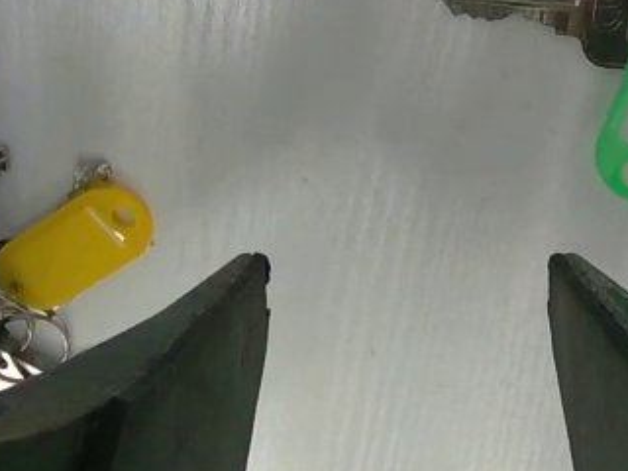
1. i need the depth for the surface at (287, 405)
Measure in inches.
8.8 in, roughly.
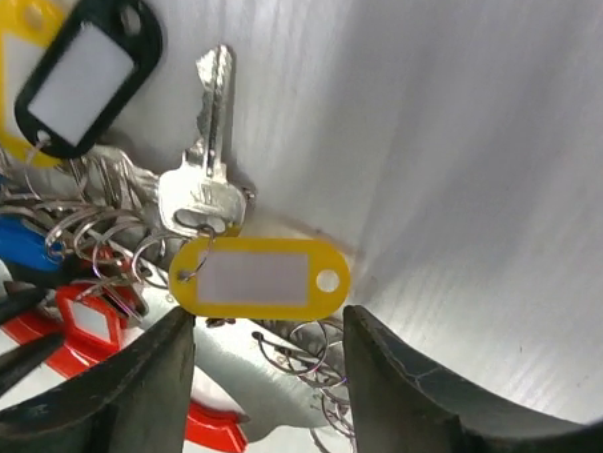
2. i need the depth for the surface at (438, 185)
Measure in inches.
5.0 in, roughly.
